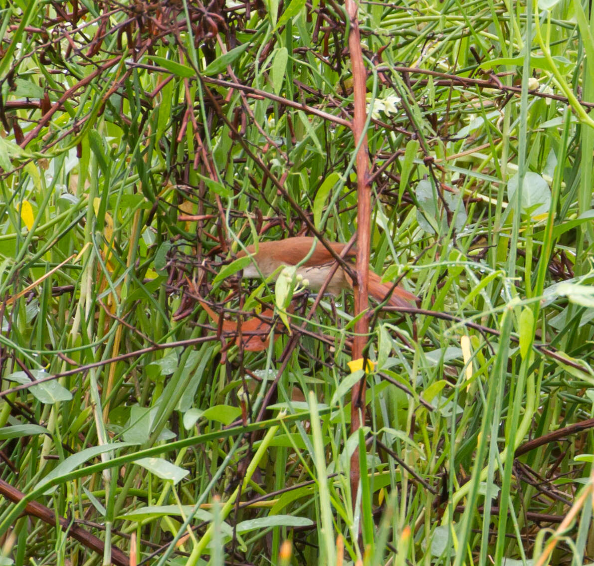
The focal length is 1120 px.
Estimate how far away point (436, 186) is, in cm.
72.5
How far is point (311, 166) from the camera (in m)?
0.772
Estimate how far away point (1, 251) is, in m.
0.783
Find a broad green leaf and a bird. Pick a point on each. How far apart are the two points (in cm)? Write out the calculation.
Broad green leaf: at (77, 463), depth ≈ 61.0 cm
Bird: at (317, 268), depth ≈ 85.2 cm
Difference in the image plane ≈ 17.3 cm
Depth difference = 85.2 - 61.0 = 24.2 cm
Straight-line distance = sqrt(difference in the image plane^2 + depth difference^2) = sqrt(17.3^2 + 24.2^2) = 29.7 cm
